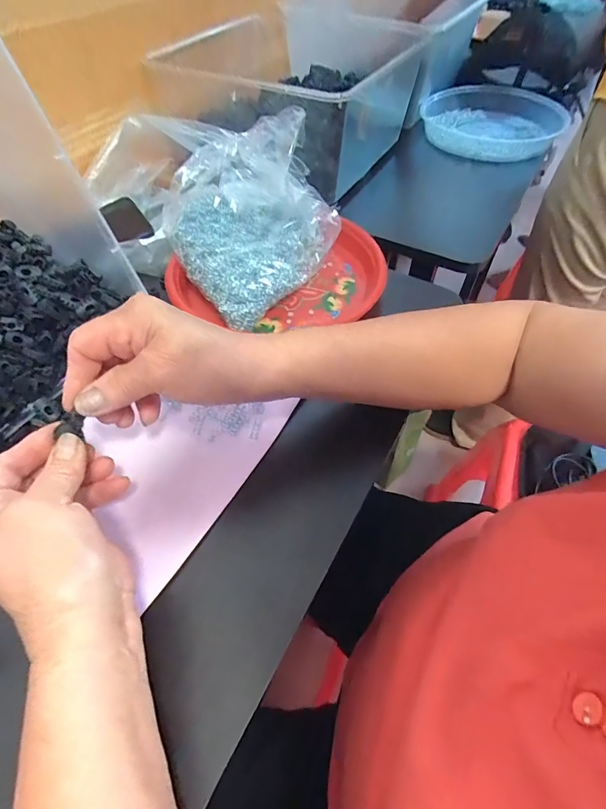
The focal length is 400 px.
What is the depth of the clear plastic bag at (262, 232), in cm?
43.5
